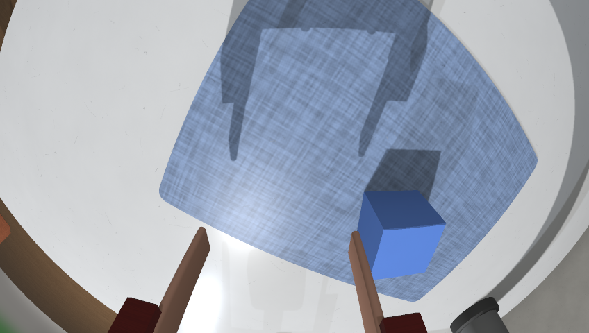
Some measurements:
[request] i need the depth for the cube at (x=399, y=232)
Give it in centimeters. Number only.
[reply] 12.6
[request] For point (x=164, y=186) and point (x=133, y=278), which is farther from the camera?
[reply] point (x=133, y=278)
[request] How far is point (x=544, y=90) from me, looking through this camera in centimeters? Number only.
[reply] 13.2
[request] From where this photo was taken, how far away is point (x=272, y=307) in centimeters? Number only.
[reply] 22.1
